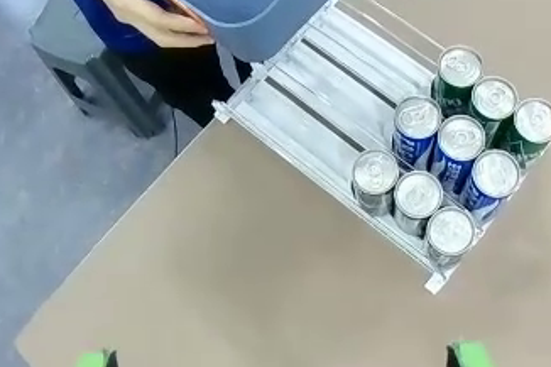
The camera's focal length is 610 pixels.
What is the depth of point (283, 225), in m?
0.775
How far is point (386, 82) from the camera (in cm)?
80.4
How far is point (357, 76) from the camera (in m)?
0.814
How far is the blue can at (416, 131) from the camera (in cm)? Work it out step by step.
Real size ~ 4.4 cm
Edges: (395, 128), (435, 135)
Size in pixels = sqrt((435 - 395)**2 + (135 - 128)**2) = 41 px
Depth = focal length * real size / size in pixels = 610 * 4.4 / 41 = 65.5 cm
